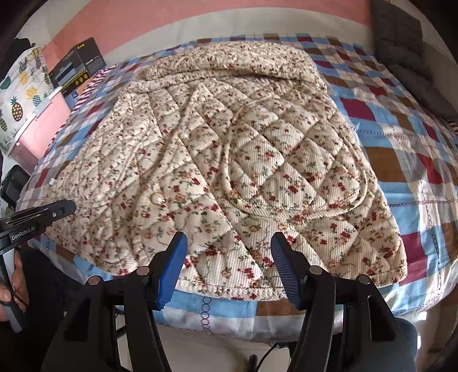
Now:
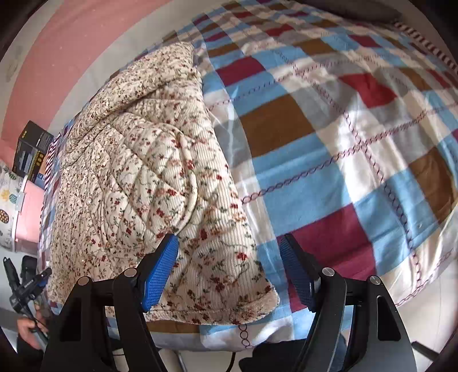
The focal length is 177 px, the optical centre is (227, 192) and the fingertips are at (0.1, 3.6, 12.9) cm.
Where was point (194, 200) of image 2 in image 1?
[366, 190]
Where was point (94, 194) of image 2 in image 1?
[198, 130]
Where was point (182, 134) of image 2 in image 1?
[343, 136]
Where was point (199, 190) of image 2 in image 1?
[368, 184]
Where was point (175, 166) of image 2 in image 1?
[350, 158]
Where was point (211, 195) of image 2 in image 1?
[376, 192]
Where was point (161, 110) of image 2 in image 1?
[305, 101]
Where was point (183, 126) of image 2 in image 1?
[339, 129]
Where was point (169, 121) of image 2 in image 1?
[322, 117]
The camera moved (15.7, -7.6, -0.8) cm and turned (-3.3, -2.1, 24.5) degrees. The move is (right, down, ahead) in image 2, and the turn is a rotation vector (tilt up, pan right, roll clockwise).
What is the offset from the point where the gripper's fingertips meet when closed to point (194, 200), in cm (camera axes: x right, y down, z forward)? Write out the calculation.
Match in image 1: (366, 190)
Lens distortion: too large to triangulate
Depth: about 13.9 cm
Right of the camera = (x - centre x) * depth / focal length = (194 - 227) * 13.9 / 177 = -2.6 cm
Down from the camera = (y - centre y) * depth / focal length = (200 - 192) * 13.9 / 177 = 0.6 cm
From the fingertips = (right, down, depth) - fingertips = (-2.6, 0.6, 13.9) - (0.1, 3.6, 12.9) = (-2.7, -3.0, 1.0) cm
Between the fingers? no
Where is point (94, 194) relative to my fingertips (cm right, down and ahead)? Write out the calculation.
Match in image 1: (198, 130)
Lens distortion: too large to triangulate
Depth: about 22.9 cm
Right of the camera: about -21.9 cm
Down from the camera: about 0.2 cm
From the fingertips = (right, down, depth) - fingertips = (-21.9, 0.2, 22.9) - (0.1, 3.6, 12.9) = (-22.0, -3.4, 10.0) cm
Between the fingers? no
